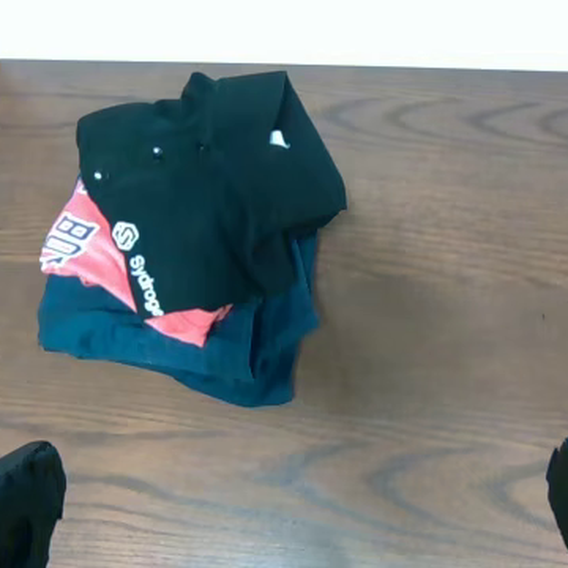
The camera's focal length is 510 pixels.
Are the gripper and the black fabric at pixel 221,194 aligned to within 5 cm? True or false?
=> false
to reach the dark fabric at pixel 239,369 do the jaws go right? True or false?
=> false
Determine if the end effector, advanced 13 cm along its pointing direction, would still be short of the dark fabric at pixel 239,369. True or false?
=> true
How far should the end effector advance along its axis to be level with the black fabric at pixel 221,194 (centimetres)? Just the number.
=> 35.2
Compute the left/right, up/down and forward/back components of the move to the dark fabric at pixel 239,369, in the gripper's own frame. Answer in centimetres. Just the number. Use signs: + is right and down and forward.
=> -6.1, 19.5, 30.2
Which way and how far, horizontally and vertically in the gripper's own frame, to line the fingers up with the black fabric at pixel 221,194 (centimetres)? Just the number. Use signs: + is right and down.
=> -7.3, 5.1
